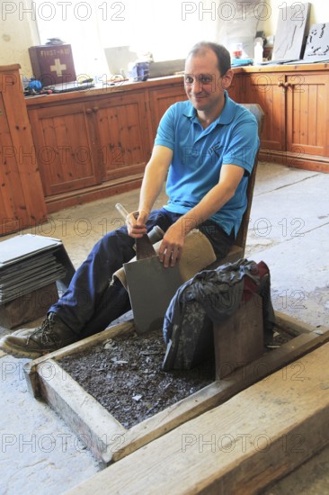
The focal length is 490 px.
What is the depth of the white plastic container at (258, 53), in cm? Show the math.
Edge pixels: (258, 41), (257, 64)
Actual size: about 23.5 cm
Size in the image = sqrt((258 - 257)^2 + (64 - 41)^2) = 23 px
Distance = focal length * actual size / size in the image = 490 * 23.5 / 23 = 500.7 cm
